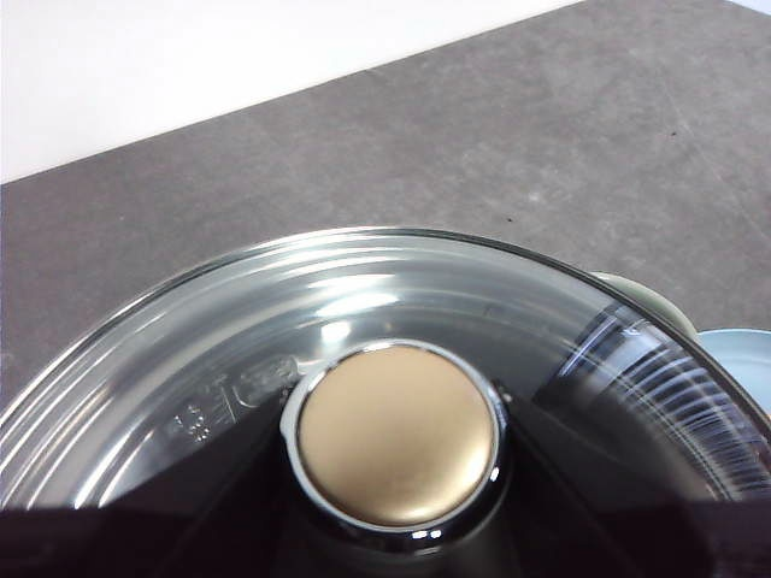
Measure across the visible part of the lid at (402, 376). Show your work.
Actual size ~ 19.2 cm
Endpoints: (40, 376), (727, 376)
Size in pixels = 727 - 40 = 687 px
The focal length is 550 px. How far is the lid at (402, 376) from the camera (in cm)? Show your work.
Depth = focal length * actual size / size in pixels = 550 * 19.2 / 687 = 15.4 cm
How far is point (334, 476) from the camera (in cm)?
9.2
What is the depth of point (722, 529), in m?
0.06
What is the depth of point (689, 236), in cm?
43.9
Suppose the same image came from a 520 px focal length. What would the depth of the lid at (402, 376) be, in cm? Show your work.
Depth = focal length * actual size / size in pixels = 520 * 19.2 / 687 = 14.5 cm
